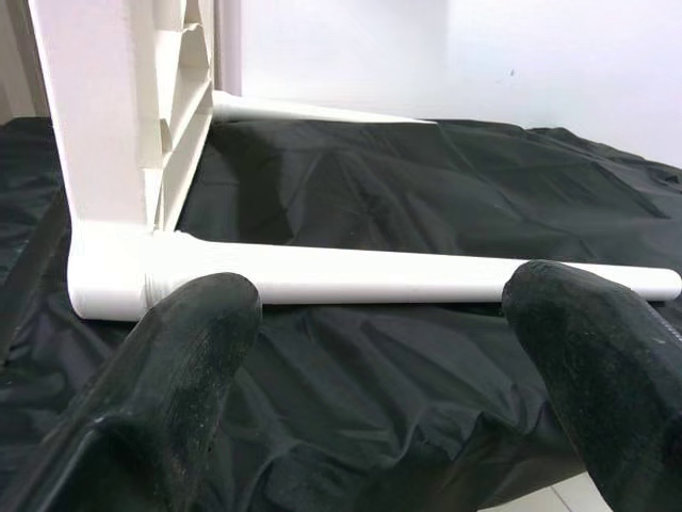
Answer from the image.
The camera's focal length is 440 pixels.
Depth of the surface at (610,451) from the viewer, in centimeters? 6.8
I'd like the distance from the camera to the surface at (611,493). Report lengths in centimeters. 6.8
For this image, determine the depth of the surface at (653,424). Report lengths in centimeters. 6.0
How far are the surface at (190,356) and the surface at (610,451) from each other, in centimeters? 6.7
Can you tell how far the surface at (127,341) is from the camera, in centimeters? 6.6
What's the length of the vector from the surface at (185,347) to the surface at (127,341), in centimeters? 0.9
